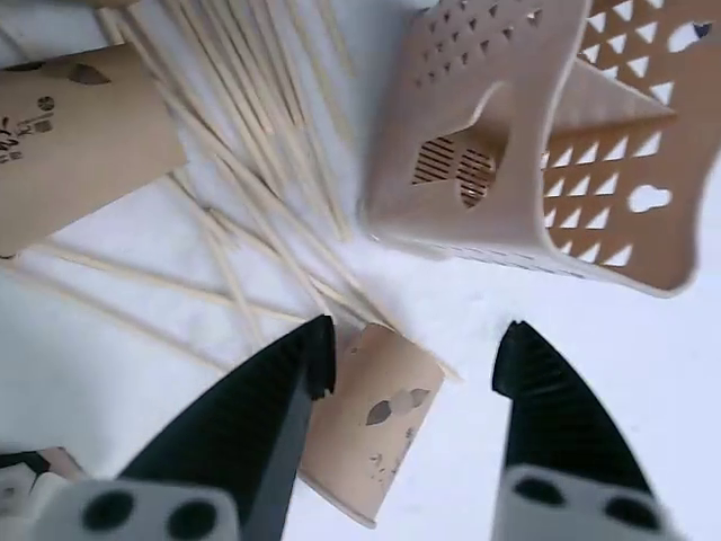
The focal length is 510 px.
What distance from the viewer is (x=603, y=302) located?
0.370 metres

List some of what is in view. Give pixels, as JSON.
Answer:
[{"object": "basket", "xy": [484, 135]}]

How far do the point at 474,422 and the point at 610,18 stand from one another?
243 mm

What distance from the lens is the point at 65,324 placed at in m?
0.252

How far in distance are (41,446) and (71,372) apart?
0.039 meters

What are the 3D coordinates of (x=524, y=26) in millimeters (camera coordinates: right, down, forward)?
(59, -83, 179)

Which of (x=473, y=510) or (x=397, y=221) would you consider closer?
(x=397, y=221)

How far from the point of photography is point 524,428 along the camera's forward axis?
0.309ft

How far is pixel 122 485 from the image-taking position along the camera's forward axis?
0.252ft

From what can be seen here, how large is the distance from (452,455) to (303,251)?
0.547 feet

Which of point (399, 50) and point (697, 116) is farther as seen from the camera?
point (399, 50)

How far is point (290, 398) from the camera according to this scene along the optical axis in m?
0.106

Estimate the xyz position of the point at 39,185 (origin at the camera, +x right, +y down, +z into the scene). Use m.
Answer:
(-0.115, -0.029, 0.189)

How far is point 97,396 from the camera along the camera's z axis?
259 mm

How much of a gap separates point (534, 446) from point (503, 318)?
0.261m

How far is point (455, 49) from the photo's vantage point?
226 mm

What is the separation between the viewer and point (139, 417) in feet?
0.875

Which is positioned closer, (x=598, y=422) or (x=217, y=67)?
(x=598, y=422)
